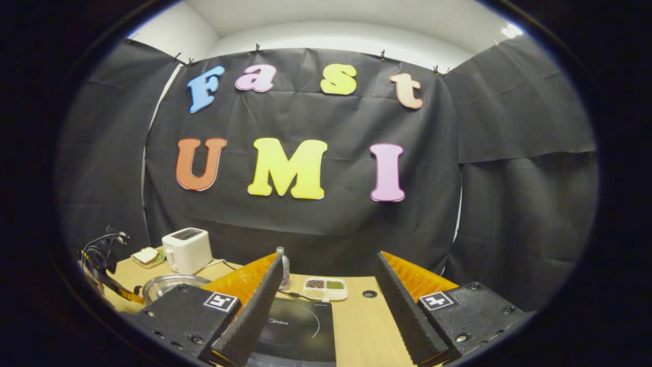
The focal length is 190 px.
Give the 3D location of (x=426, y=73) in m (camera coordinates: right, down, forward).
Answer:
(0.685, -0.857, 0.894)

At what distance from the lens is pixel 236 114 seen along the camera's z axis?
0.85 m

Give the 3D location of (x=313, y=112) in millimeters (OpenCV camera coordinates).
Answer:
(-65, -418, 887)

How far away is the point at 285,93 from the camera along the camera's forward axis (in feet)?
2.94

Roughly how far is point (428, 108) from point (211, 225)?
4.456ft

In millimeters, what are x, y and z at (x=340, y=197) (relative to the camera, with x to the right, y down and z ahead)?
(65, 71, 834)

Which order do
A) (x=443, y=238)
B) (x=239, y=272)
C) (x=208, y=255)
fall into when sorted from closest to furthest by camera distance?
(x=239, y=272) < (x=208, y=255) < (x=443, y=238)

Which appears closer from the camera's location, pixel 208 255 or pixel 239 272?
pixel 239 272

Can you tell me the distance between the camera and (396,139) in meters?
0.84

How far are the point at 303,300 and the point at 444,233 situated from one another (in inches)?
30.60

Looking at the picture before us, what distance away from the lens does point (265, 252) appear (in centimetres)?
81.5

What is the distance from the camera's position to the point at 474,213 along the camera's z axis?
2.148 feet

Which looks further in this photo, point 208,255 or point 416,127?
point 416,127

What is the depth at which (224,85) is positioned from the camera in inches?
34.13

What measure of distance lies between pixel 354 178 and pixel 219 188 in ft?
2.19

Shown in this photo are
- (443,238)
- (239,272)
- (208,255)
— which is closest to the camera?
(239,272)

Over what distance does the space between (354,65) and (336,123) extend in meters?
0.53

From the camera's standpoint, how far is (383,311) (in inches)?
16.34

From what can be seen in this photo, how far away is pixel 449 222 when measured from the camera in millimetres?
780

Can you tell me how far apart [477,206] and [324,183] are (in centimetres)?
76.5

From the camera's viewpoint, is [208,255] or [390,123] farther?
[390,123]

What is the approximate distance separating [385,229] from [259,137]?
0.80 m

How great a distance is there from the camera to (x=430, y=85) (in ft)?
2.85
